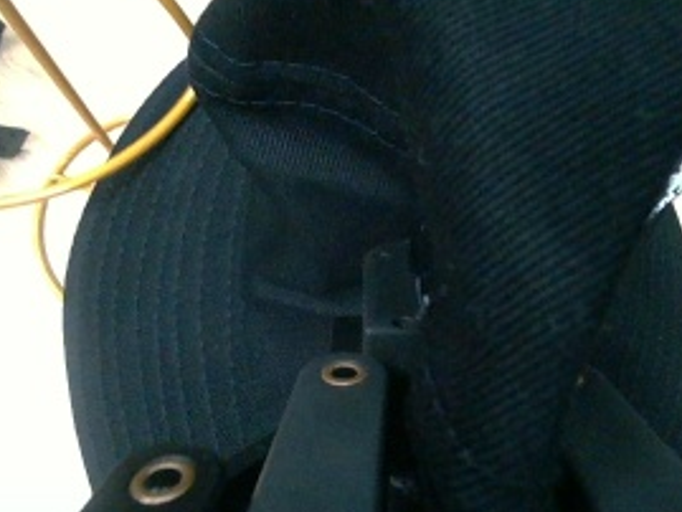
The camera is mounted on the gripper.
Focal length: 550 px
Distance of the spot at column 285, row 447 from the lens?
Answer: approx. 6.3 cm
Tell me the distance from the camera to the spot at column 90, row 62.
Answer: approx. 43.4 cm
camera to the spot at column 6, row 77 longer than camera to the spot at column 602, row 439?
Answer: yes
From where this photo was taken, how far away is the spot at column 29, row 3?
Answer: approx. 45.1 cm
